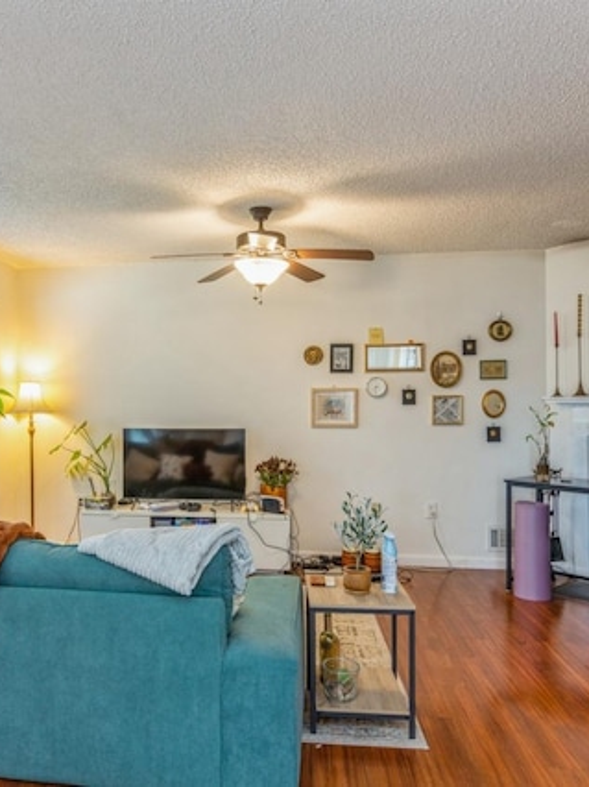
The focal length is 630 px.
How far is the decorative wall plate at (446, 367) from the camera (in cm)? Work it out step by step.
Endpoints: (446, 350), (446, 389)
Real size: about 30.6 cm
Size in pixels = 389 - 350 = 39 px
Distance = focal length * real size / size in pixels = 630 * 30.6 / 39 = 494.3 cm
